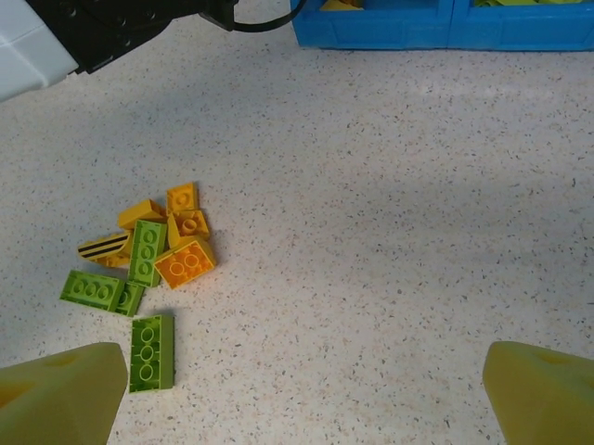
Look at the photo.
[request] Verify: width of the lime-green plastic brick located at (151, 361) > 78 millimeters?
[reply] No
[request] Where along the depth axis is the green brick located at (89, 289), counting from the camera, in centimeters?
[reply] 35.9 centimeters
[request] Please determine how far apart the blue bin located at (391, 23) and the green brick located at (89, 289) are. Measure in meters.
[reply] 0.391 meters
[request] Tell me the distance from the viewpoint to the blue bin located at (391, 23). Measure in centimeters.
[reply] 34.0 centimeters
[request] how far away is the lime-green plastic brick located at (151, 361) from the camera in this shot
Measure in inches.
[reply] 12.6 inches
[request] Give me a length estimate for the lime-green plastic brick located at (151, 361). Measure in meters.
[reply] 0.062 meters
